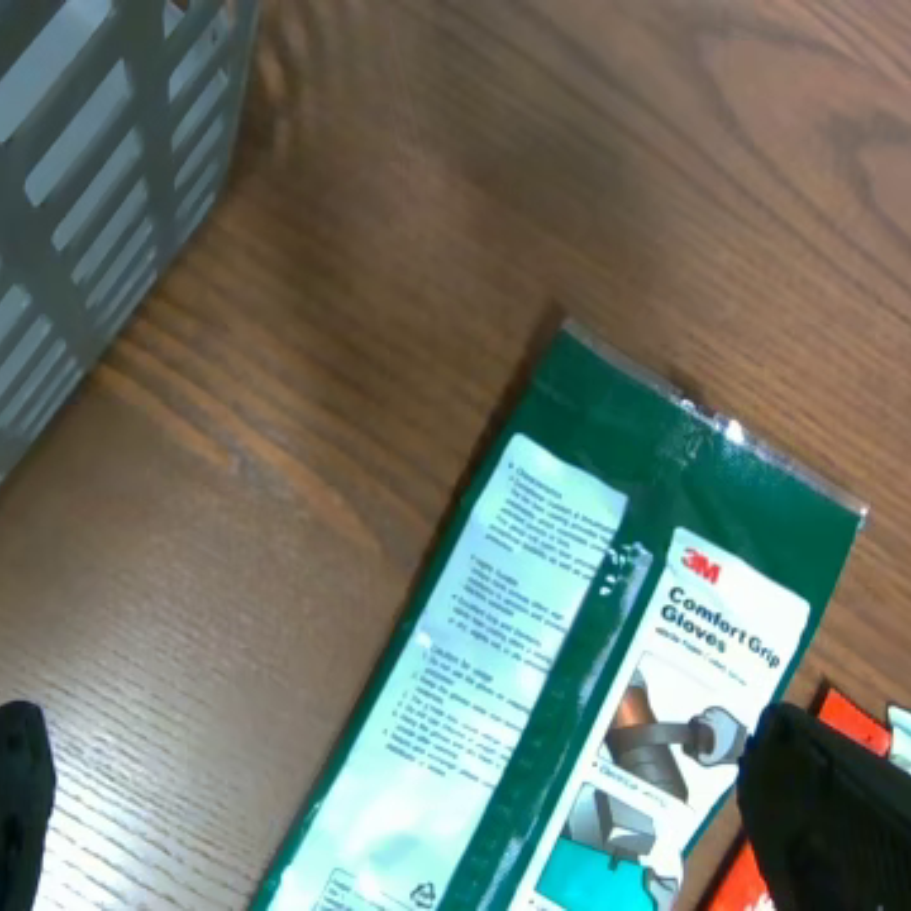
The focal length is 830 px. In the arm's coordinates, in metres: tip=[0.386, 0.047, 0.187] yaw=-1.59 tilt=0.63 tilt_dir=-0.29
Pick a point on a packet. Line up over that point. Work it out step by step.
Packet: at (601, 636)
Spot straight below the gripper: (286, 635)
Offset right in the image ≈ 0.107 m
Offset up in the image ≈ 0.000 m
Image right, in the arm's axes = (cos(yaw), sin(yaw)) = (cos(-1.59), sin(-1.59)) = (-0.019, -1.000)
Image up, in the arm's axes = (-sin(yaw), cos(yaw)) = (1.000, -0.019)
Move = offset right · image right + offset up · image up = 0.107 · (-0.019, -1.000) + 0.000 · (1.000, -0.019) = (-0.002, -0.107) m
New position = tip + move = (0.386, 0.047) + (-0.002, -0.107) = (0.384, -0.060) m
Distance to move = √((-0.002)² + (-0.107)²) = 0.107 m
Already lined up (within 0.02 m)? 0.107 ≥ 0.02, so no
